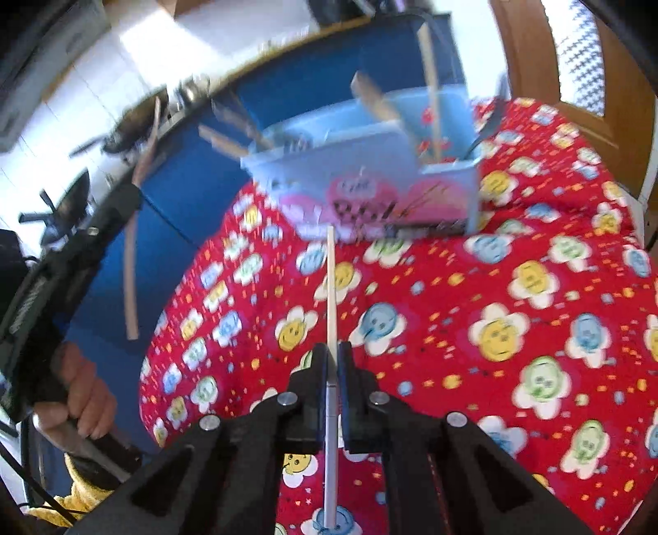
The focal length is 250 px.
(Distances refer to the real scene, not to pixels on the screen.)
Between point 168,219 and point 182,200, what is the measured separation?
0.070 m

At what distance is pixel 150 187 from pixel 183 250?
231mm

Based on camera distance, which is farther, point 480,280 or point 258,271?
point 258,271

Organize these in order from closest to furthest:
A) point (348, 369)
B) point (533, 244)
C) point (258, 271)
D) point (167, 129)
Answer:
point (348, 369), point (533, 244), point (258, 271), point (167, 129)

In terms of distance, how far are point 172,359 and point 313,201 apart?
0.822 feet

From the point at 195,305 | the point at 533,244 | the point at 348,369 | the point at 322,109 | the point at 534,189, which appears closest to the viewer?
the point at 348,369

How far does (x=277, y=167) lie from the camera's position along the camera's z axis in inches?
7.19

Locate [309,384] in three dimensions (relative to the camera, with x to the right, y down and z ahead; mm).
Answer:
(-8, 36, 88)

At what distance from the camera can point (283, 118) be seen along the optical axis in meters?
0.649

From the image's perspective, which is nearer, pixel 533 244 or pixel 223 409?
pixel 533 244

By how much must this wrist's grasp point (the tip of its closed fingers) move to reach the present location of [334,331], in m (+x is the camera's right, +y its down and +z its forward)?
(0.002, -0.012, 0.003)

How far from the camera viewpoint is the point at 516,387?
0.111 meters

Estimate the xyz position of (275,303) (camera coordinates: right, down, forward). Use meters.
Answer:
(-0.052, 0.017, 0.236)

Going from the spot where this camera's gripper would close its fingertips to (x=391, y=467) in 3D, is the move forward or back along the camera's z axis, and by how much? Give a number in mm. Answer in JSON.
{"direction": "back", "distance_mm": 79}

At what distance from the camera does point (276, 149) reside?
0.740ft

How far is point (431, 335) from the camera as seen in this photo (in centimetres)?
15.7

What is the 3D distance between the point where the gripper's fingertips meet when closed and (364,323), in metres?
0.060

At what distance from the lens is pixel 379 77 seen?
2.362 ft

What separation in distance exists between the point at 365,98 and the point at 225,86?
2.060ft

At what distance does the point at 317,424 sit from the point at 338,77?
0.951 meters

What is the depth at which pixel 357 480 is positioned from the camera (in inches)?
4.87

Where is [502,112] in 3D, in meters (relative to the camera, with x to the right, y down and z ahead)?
(0.111, -0.112, 0.104)

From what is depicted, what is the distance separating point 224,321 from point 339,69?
87.6cm

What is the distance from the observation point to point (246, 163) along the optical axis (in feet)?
0.627

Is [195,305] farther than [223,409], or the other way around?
[195,305]

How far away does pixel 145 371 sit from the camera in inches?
10.71

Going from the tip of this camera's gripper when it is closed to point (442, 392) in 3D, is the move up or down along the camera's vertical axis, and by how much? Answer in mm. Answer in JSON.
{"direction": "down", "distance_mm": 28}
